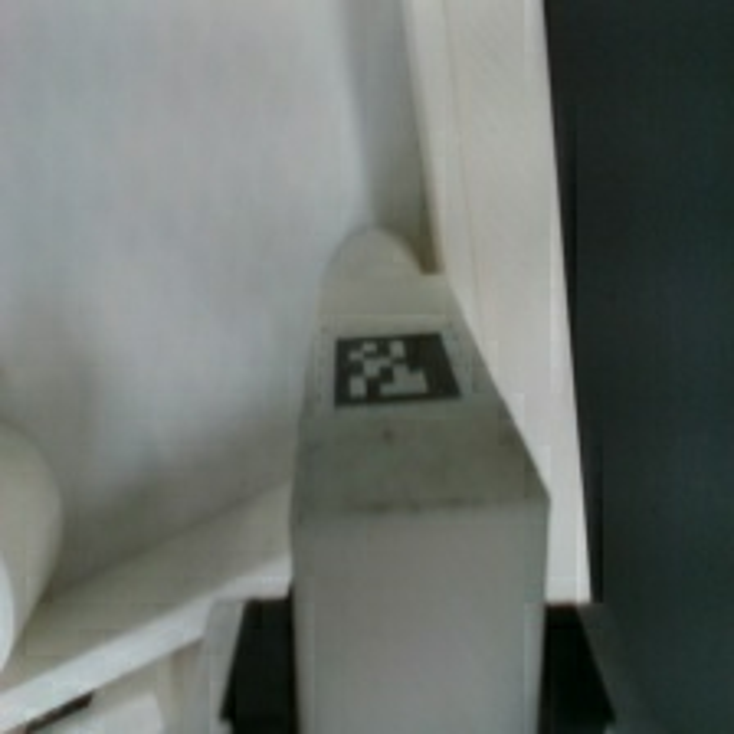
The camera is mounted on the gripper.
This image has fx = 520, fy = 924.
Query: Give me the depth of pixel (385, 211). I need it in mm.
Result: 145 millimetres
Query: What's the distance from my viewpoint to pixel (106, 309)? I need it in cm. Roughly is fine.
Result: 15 centimetres
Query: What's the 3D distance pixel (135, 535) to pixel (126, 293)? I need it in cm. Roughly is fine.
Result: 4 centimetres
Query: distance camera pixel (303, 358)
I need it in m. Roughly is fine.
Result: 0.15 metres
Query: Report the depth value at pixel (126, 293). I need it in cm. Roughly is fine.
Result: 15 centimetres
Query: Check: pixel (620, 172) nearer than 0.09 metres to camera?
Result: no
